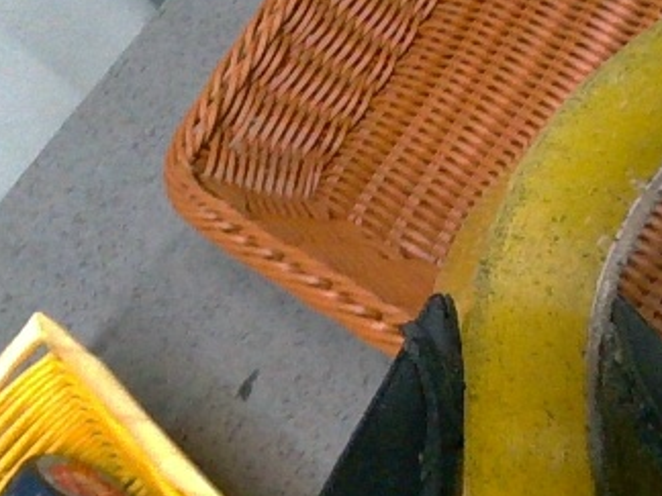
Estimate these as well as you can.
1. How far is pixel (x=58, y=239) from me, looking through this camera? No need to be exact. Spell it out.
Four hundred thirty-nine millimetres
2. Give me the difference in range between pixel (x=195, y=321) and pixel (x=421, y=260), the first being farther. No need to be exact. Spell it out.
Fifty-three millimetres
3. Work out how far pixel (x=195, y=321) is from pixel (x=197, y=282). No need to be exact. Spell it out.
Nineteen millimetres
